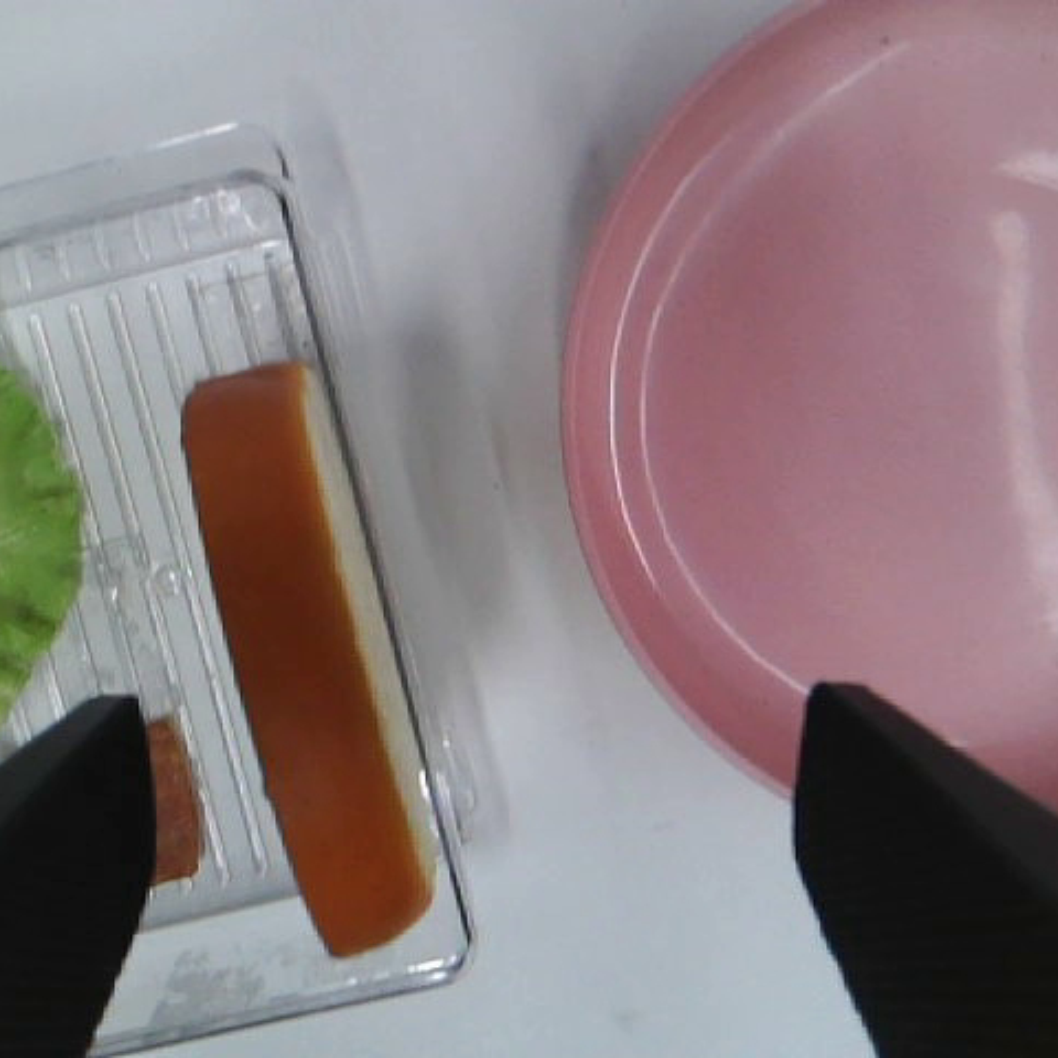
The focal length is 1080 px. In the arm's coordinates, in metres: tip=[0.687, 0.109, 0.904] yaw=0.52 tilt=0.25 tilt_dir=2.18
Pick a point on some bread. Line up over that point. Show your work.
Bread: at (309, 664)
Spot straight below the gripper: (471, 524)
Gap right in the picture ≈ -0.023 m
Gap up in the picture ≈ 0.000 m
Picture right, in the arm's axes = (cos(yaw), sin(yaw)) = (cos(0.52), sin(0.52)) = (0.868, 0.497)
Picture up, in the arm's axes = (-sin(yaw), cos(yaw)) = (-0.497, 0.868)
Move = gap right * picture right + gap up * picture up = -0.023 * (0.868, 0.497) + 0.000 * (-0.497, 0.868) = (-0.020, -0.011) m
Goal = tip + move = (0.687, 0.109) + (-0.020, -0.011) = (0.667, 0.098) m
Distance to move = sqrt((-0.020)^2 + (-0.011)^2) = 0.023 m
Already lined up (within 0.02 m)? 0.023 >= 0.02, so no
